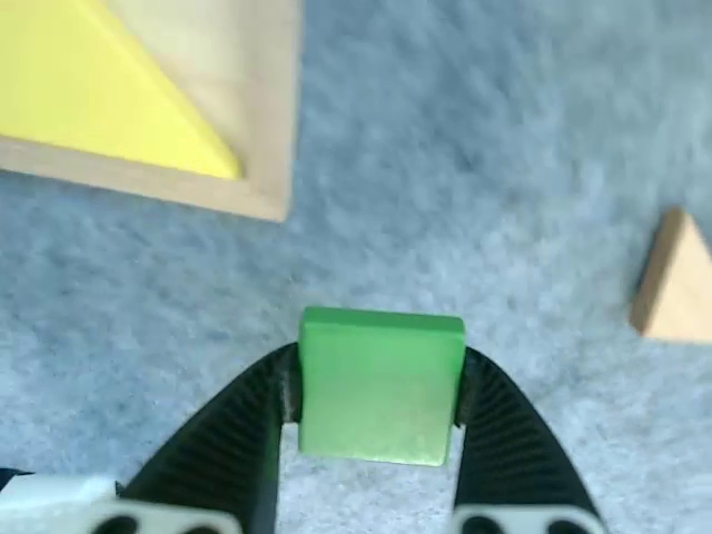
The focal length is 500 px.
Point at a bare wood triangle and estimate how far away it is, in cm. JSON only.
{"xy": [675, 282], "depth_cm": 13.0}
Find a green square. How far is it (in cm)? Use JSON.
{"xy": [381, 356], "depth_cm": 11.0}
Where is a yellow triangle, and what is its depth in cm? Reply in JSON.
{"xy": [101, 90], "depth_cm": 12.2}
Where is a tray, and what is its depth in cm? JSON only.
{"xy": [276, 100], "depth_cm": 11.9}
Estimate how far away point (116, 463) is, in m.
0.201
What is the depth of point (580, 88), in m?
0.116
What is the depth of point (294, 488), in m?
0.204
